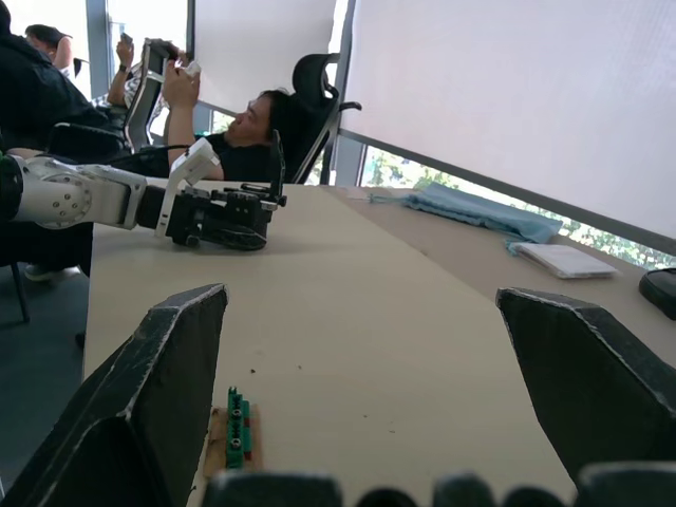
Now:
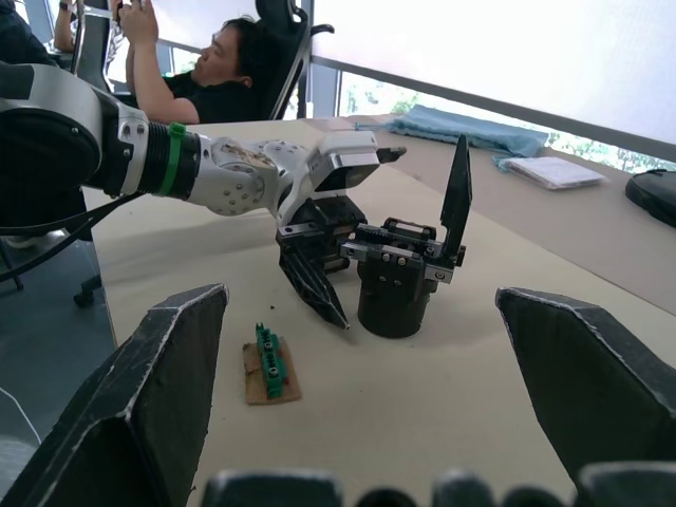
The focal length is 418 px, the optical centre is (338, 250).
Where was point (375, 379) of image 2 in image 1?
[346, 465]
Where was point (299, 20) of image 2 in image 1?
[331, 96]
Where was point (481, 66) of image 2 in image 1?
[499, 152]
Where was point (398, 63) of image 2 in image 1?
[420, 143]
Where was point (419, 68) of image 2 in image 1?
[440, 148]
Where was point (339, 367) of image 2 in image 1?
[309, 445]
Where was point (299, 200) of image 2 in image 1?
moved
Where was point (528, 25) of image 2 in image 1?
[546, 119]
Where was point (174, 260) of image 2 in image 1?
hidden
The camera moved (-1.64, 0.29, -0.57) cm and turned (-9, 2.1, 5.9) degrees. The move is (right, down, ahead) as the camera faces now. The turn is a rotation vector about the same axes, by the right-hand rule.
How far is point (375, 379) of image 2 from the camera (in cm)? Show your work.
In image 1: (346, 465)
Lens distortion: small
With the camera's turn undone = (346, 465) rotated by (9, -2.1, -5.9) degrees = (348, 387)
Parallax in x = 348 − 375 = -27 px
Pixels from centre = 348 − 338 = 10 px
Depth = (focal length × move right − pixels from centre × move ahead) ÷ parallax = (418 × (-1.64) − 10 × (-0.57)) ÷ (-27) = (-685.52 − (-5.7)) ÷ (-27) = -679.82 ÷ (-27) = 25.2 cm
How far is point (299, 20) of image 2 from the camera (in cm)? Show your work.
In image 1: (331, 96)
Lens distortion: small
With the camera's turn undone = (331, 96) rotated by (9, -2.1, -5.9) degrees = (294, 18)
Parallax in x = 294 − 299 = -5 px, too small to triangulate
Estimated depth ≈ 128.8 cm
